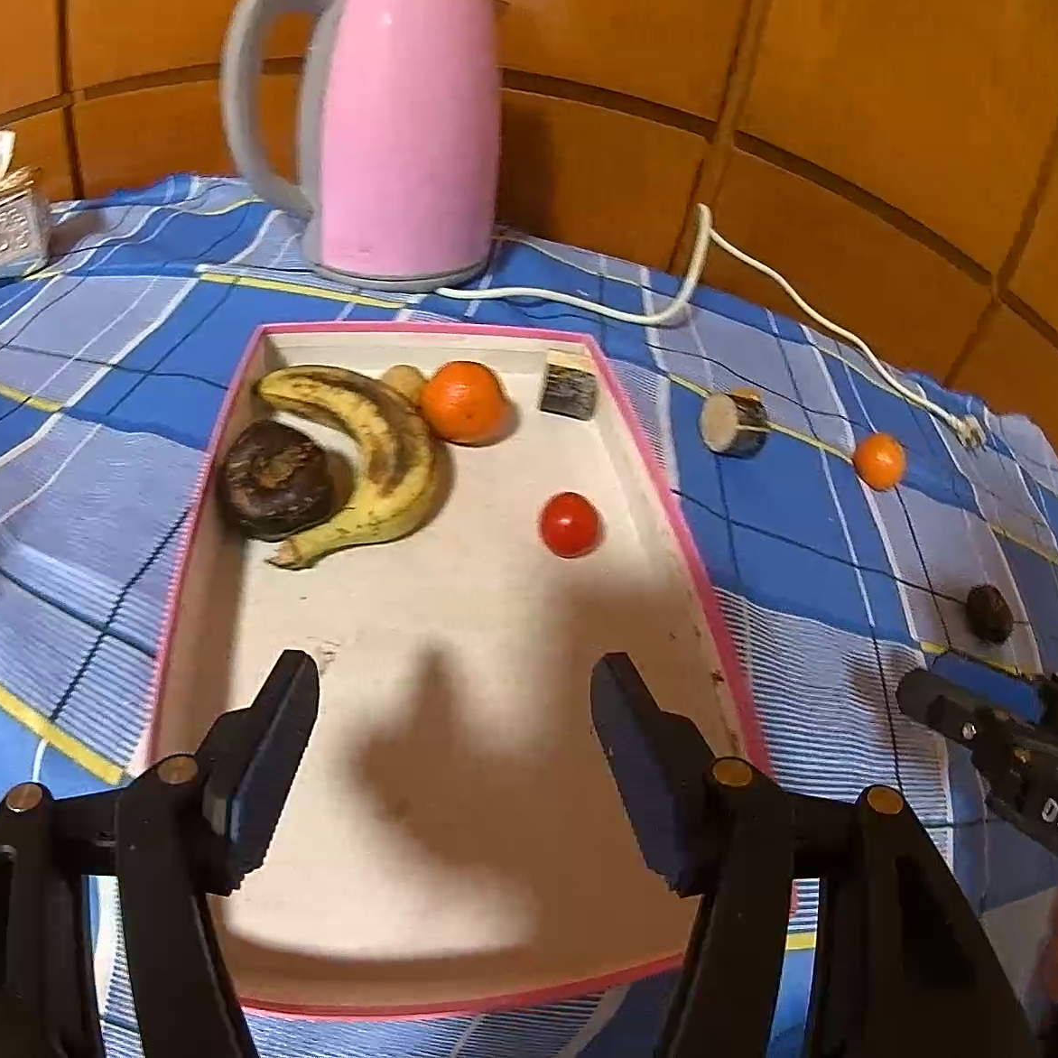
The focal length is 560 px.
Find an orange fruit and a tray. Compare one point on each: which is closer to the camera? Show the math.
Orange fruit: at (464, 403), depth: about 24.5 cm
Tray: at (454, 860), depth: about 14.6 cm
Compare the depths: 14.6 < 24.5
Closer to the camera: tray
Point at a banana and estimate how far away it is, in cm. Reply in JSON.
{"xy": [394, 493], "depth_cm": 21.5}
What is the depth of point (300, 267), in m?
0.38
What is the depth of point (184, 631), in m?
0.17
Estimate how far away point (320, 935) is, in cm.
12.5
